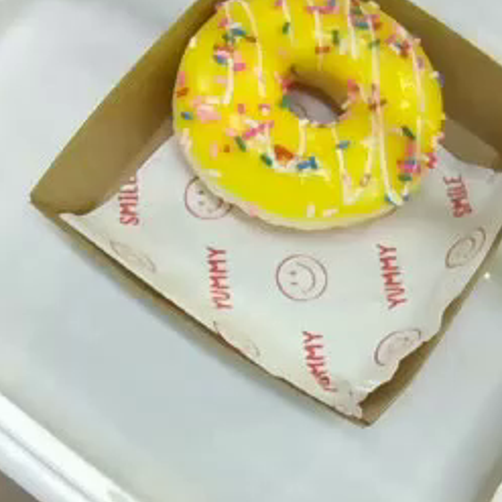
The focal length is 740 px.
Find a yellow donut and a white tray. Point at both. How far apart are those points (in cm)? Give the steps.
Yellow donut: pixel (293, 169), depth: about 23.2 cm
White tray: pixel (124, 421), depth: about 23.9 cm
Offset in the image plane: about 9.8 cm
Depth offset = 23.9 - 23.2 = 0.7 cm
Straight-line distance = sqrt(offset in the image plane^2 + depth offset^2) = sqrt(9.8^2 + 0.7^2) = 9.8 cm
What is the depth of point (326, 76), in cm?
24.3
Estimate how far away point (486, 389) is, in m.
0.255
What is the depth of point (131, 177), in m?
0.253
